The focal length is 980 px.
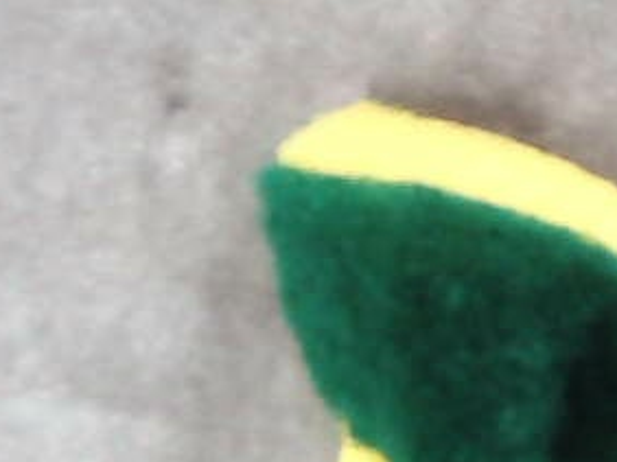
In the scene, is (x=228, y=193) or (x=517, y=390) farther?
(x=228, y=193)

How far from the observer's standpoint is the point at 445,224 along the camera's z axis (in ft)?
0.391

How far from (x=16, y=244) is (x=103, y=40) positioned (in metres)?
0.032

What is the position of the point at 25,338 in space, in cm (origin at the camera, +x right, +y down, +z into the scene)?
(-4.0, 1.6, 15.2)

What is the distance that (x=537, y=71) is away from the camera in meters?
0.127

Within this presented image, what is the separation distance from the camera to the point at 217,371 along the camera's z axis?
0.144 meters

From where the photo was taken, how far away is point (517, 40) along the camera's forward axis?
0.418 feet

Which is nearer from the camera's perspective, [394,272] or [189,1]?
[394,272]

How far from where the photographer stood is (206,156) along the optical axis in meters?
0.141

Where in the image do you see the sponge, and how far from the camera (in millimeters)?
(508, 351), 113 millimeters

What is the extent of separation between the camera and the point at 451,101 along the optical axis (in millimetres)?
131

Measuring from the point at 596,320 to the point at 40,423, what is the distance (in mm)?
84

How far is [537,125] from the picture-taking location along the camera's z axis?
12.8cm

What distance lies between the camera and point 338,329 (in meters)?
0.125

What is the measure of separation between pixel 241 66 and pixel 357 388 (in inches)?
1.82

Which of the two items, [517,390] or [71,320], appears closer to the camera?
[517,390]

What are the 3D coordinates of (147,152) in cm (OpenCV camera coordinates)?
(-2.2, -1.1, 14.3)

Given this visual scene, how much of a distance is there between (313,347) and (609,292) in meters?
0.039
